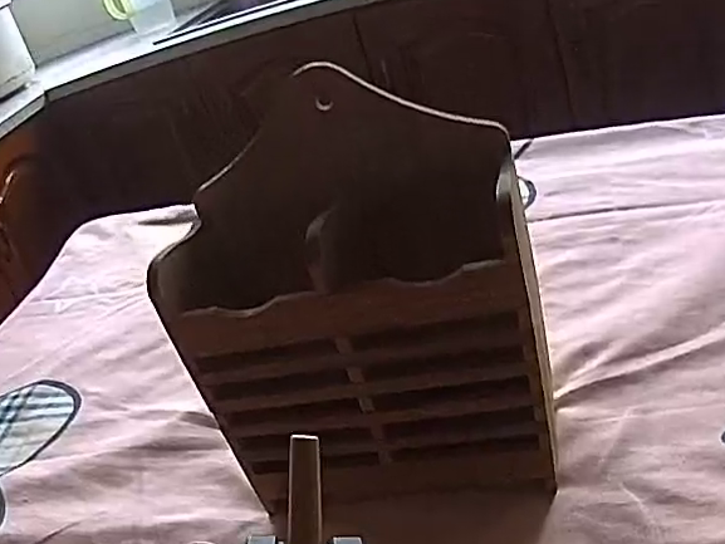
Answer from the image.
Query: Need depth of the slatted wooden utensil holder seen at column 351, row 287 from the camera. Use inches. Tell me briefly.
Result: The slatted wooden utensil holder seen at column 351, row 287 sits 11.3in from the camera.
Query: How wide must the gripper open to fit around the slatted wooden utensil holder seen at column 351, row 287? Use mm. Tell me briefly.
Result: The slatted wooden utensil holder seen at column 351, row 287 is roughly 149mm across.
